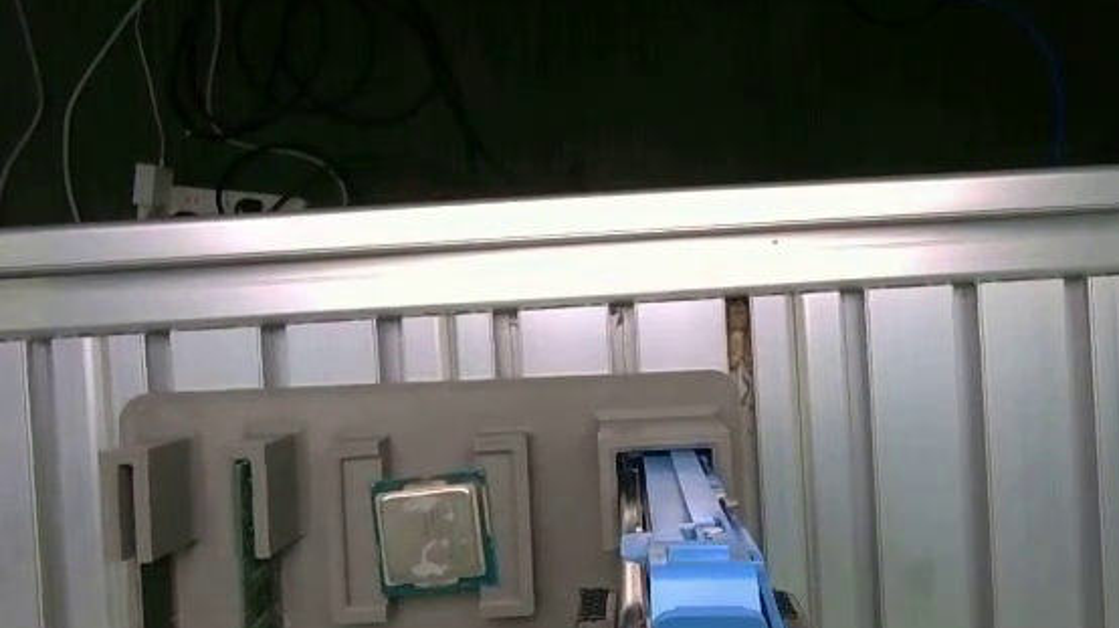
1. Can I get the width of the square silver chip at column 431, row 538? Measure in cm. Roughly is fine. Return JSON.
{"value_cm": 4}
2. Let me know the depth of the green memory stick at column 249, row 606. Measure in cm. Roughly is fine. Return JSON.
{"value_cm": 24}
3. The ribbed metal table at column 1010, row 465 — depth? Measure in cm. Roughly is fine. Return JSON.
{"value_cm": 28}
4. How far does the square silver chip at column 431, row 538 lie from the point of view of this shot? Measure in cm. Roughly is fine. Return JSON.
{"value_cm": 25}
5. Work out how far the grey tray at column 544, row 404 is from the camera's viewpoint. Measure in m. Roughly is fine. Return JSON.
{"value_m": 0.27}
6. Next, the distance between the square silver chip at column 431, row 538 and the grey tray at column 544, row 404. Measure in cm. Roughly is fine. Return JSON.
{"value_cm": 6}
